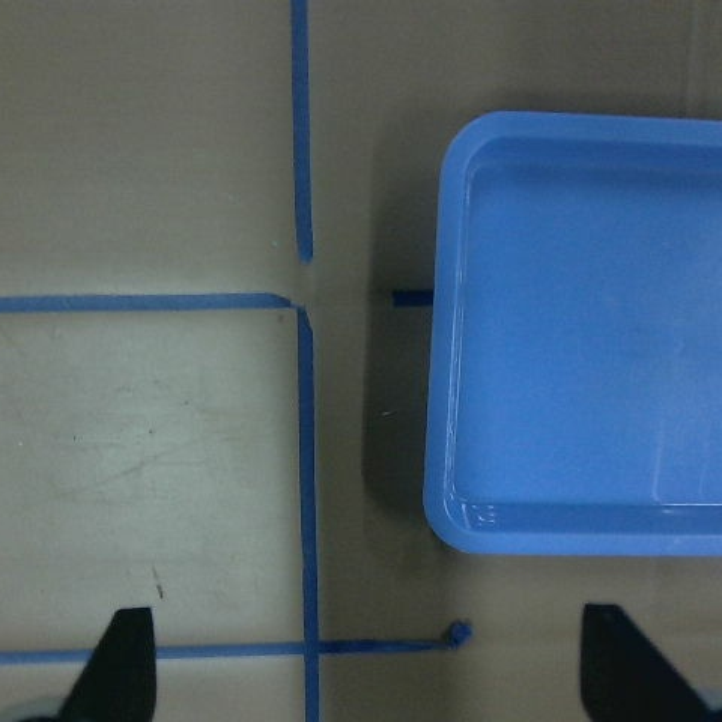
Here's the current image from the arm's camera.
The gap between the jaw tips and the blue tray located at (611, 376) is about 35cm.
